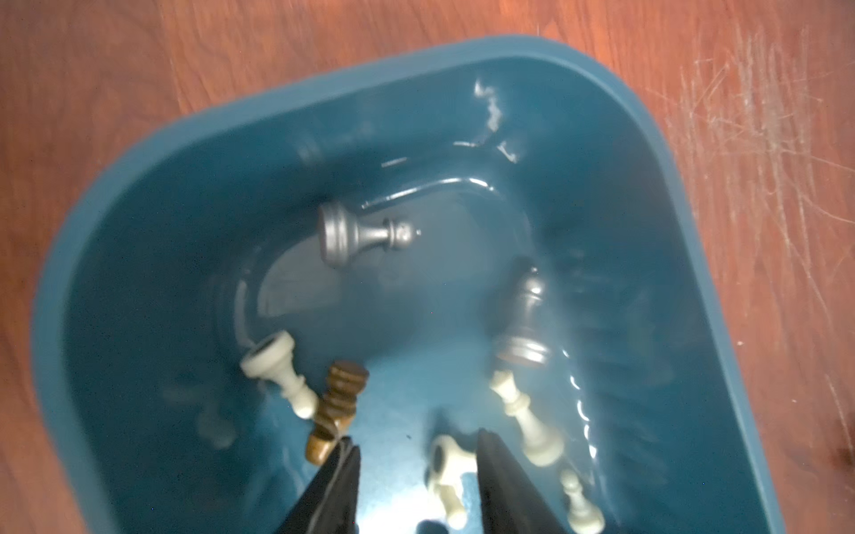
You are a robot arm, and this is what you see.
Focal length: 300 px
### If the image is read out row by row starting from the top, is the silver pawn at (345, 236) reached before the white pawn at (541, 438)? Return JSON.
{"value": "yes"}

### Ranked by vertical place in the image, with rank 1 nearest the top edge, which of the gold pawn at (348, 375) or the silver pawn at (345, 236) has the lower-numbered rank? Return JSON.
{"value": "the silver pawn"}

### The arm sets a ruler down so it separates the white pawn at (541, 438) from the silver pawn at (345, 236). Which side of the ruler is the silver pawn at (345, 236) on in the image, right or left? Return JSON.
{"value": "left"}

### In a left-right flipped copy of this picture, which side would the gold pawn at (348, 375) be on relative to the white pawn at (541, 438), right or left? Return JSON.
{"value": "right"}

